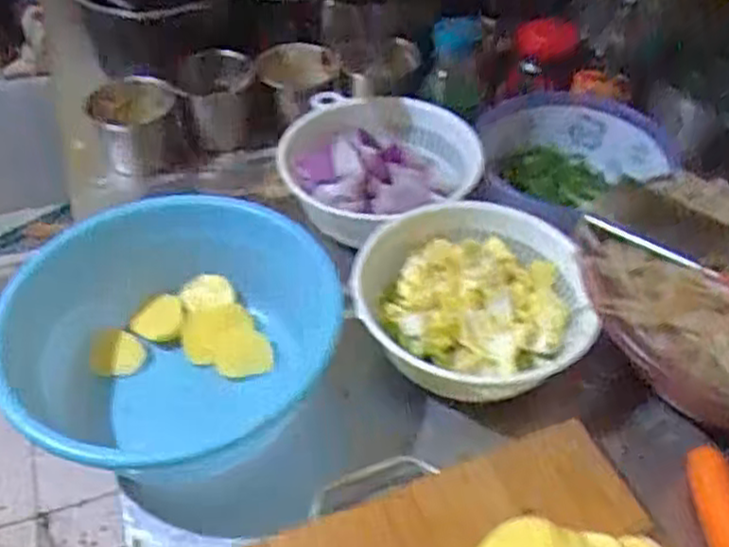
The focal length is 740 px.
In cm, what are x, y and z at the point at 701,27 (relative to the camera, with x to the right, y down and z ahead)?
(39.0, -28.5, 85.1)

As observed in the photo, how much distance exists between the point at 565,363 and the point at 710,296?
0.411 ft

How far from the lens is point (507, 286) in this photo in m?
0.708

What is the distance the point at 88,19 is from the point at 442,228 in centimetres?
76.6

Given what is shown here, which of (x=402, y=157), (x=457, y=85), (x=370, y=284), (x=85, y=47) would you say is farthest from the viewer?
(x=85, y=47)

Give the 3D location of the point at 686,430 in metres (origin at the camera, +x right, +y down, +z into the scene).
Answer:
(0.273, 0.133, 0.621)

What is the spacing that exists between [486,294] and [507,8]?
0.369 metres

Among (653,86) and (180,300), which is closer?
(180,300)

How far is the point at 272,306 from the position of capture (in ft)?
2.762

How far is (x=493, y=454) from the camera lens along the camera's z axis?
1.908 ft

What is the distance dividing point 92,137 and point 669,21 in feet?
2.513

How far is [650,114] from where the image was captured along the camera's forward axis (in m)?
0.915

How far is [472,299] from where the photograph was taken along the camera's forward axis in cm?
68.8

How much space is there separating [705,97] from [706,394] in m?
0.466

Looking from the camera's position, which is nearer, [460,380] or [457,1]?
[460,380]

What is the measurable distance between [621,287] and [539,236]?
0.104 metres

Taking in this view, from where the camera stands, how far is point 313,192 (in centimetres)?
82.7

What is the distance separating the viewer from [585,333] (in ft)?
1.978

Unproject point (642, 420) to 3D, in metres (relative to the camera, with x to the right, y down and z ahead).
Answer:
(0.244, 0.129, 0.644)

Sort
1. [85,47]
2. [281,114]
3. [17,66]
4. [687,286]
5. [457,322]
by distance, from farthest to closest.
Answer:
[17,66] → [85,47] → [281,114] → [457,322] → [687,286]

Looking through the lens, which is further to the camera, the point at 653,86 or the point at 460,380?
the point at 653,86

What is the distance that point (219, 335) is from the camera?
75.0 centimetres

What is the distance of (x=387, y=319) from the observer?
67.8 cm
